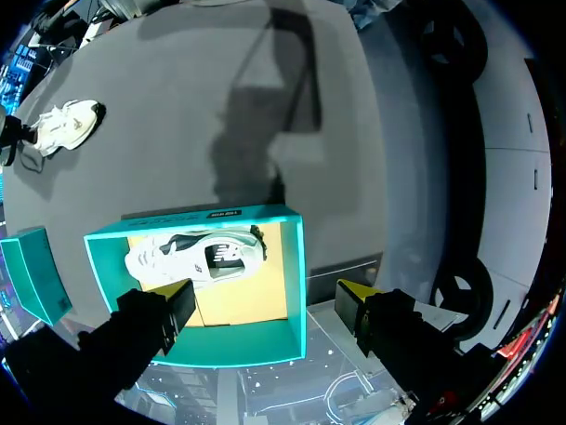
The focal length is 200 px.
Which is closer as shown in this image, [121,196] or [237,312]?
[121,196]

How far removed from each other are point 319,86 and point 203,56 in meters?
0.275

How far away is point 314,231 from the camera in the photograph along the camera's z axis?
0.427 metres

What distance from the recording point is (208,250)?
336 millimetres

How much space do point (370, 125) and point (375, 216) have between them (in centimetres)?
22.5

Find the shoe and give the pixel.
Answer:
[198,255]

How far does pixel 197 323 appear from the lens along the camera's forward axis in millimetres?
401

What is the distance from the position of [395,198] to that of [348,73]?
0.979 m

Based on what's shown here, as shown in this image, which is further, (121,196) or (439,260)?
(439,260)

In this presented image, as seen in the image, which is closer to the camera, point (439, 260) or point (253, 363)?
point (253, 363)

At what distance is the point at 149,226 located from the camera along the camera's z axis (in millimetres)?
251

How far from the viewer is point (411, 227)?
1.248 meters

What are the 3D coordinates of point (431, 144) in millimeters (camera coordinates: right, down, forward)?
(1227, -551, 1202)

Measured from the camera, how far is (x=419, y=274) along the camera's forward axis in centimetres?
137.4

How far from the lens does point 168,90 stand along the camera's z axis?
31.2 centimetres

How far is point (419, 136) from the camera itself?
3.816ft

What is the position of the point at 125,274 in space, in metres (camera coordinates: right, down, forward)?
(-0.342, 0.138, 0.314)

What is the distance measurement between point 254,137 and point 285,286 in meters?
0.324
